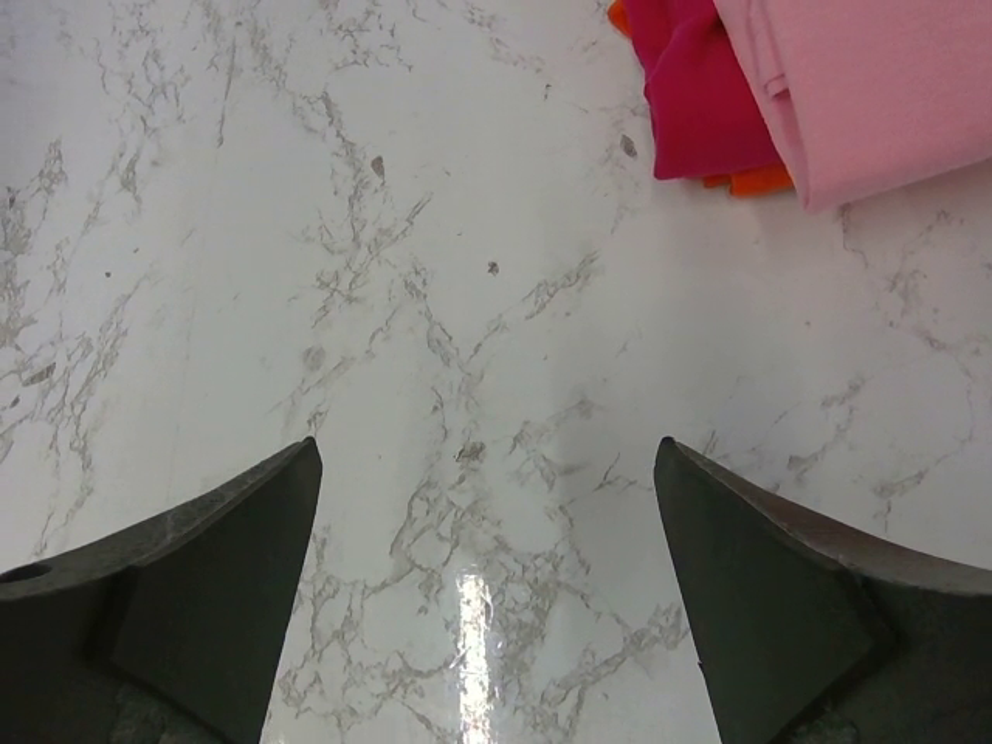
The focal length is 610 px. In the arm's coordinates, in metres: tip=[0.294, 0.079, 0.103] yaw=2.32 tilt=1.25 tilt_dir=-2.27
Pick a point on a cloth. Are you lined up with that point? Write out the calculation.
Cloth: at (873, 92)
Spot straight below the gripper: (569, 508)
Error right in the image ≈ 0.106 m
Error up in the image ≈ 0.094 m
Image right, in the arm's axes = (cos(yaw), sin(yaw)) = (cos(2.32), sin(2.32)) = (-0.681, 0.732)
Image up, in the arm's axes = (-sin(yaw), cos(yaw)) = (-0.732, -0.681)
Move = error right * image right + error up * image up = 0.106 * (-0.681, 0.732) + 0.094 * (-0.732, -0.681) = (-0.141, 0.014) m
New position = tip + move = (0.294, 0.079) + (-0.141, 0.014) = (0.153, 0.093) m
Length of the move = sqrt((-0.141)^2 + 0.014^2) = 0.142 m
Lined up (within 0.02 m)? 0.142 >= 0.02, so no
